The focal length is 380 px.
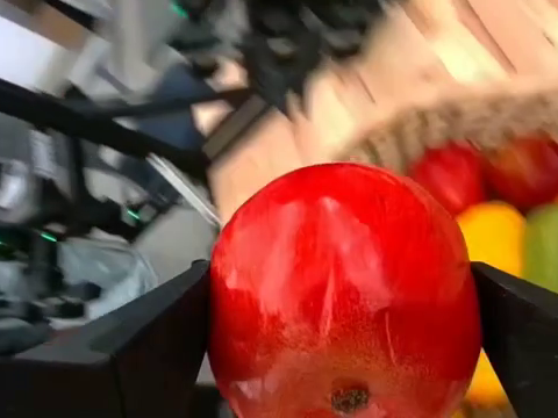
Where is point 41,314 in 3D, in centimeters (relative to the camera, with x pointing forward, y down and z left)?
(68.4, 18.3, 41.1)

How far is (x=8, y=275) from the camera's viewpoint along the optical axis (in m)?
0.679

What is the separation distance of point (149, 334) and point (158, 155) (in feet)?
2.023

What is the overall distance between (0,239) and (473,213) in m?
0.723

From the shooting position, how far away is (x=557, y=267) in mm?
223

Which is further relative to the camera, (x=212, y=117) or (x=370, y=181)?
(x=212, y=117)

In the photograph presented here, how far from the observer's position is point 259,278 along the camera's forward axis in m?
0.084

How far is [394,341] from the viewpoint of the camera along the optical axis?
77mm

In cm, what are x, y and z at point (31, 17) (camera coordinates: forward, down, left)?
(393.8, -190.5, 244.5)

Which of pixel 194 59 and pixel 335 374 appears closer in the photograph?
pixel 335 374

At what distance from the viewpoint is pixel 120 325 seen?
0.228ft

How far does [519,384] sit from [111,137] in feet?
2.018

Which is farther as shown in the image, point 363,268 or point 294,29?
point 294,29

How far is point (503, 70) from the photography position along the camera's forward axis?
38.2cm

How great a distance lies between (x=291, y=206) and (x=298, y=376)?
0.122ft

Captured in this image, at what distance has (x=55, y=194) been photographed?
732 millimetres

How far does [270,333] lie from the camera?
0.081m
